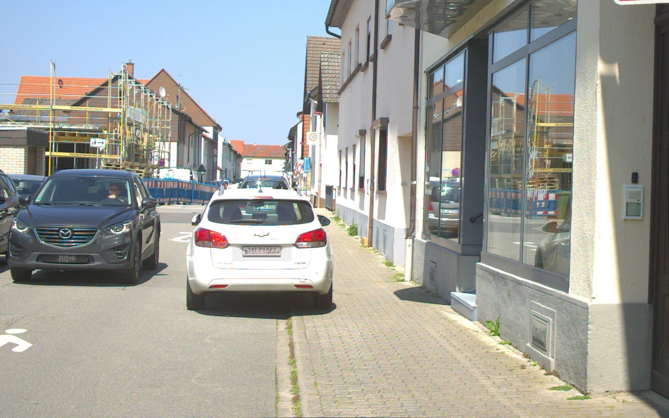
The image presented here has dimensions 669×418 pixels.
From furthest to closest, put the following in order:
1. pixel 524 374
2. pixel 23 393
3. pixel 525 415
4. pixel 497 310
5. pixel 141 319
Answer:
pixel 141 319 > pixel 497 310 > pixel 524 374 > pixel 23 393 > pixel 525 415

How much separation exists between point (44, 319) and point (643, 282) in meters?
7.03

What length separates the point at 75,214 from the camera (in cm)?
1742

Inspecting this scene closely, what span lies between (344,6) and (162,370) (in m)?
30.1

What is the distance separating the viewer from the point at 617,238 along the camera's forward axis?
833 centimetres

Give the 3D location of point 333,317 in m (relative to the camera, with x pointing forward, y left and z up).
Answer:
(13.91, -0.02, -1.31)

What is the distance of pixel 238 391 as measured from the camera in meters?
9.10

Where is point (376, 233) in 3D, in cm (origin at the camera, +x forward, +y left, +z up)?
(2938, -109, -70)

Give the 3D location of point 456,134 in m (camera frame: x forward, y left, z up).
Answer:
(16.50, -1.71, 0.97)

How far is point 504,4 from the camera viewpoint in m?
12.5

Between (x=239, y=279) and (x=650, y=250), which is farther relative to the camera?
(x=239, y=279)

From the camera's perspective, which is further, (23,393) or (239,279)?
(239,279)

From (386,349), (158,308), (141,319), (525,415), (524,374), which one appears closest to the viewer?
(525,415)

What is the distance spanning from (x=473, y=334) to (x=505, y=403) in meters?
3.67

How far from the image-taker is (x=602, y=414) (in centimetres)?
792

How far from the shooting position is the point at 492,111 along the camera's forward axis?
14.3 m

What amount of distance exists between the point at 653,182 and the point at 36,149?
3208cm

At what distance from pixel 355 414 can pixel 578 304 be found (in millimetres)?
2004

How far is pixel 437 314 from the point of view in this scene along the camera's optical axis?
1398 cm

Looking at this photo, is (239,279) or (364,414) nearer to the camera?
(364,414)

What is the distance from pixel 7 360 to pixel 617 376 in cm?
504

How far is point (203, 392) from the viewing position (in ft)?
29.7

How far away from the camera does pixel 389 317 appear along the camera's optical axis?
13.9 meters
